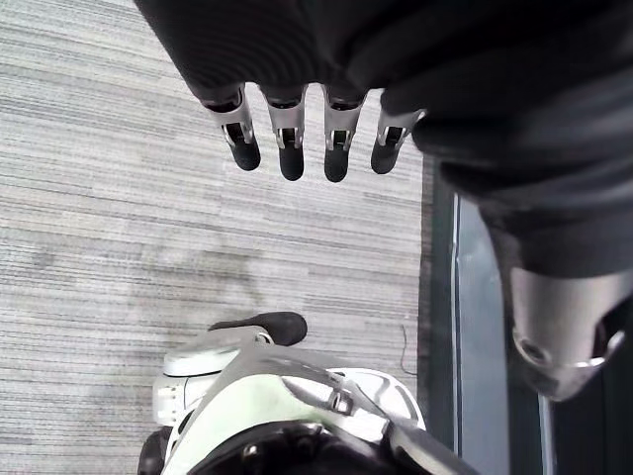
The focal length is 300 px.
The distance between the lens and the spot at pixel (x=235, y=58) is 76 millimeters.
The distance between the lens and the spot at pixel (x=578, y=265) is 69 millimeters.
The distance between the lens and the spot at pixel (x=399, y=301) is 677 millimeters.
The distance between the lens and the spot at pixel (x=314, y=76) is 81 millimeters.
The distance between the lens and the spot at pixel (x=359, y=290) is 660 millimeters.
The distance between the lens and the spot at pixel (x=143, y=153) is 600 millimeters.
